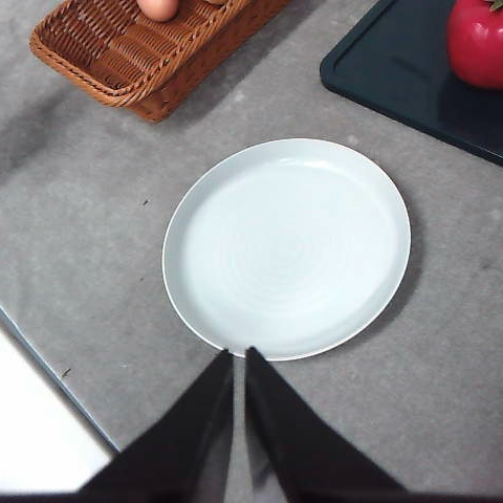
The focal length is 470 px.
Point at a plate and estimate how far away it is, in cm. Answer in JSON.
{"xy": [288, 248], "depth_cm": 36.0}
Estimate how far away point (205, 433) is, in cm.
8.1
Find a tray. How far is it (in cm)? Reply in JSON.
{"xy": [396, 73], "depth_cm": 40.8}
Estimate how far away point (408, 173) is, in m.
0.365
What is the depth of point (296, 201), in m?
0.377
